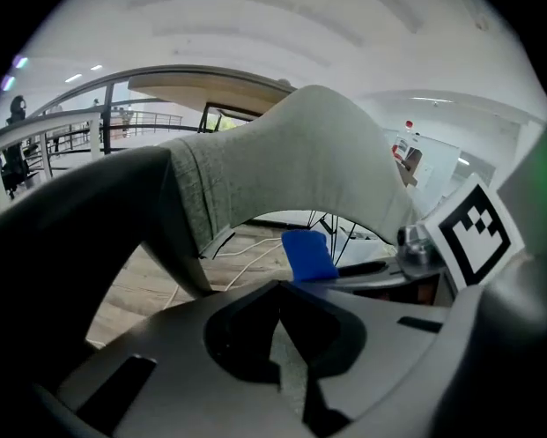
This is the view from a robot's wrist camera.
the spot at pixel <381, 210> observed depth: 0.278 m
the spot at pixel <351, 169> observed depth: 0.258 m
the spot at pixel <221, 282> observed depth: 0.602 m
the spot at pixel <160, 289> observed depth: 0.456 m
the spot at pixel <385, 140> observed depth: 0.236 m
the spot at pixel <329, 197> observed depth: 0.284 m
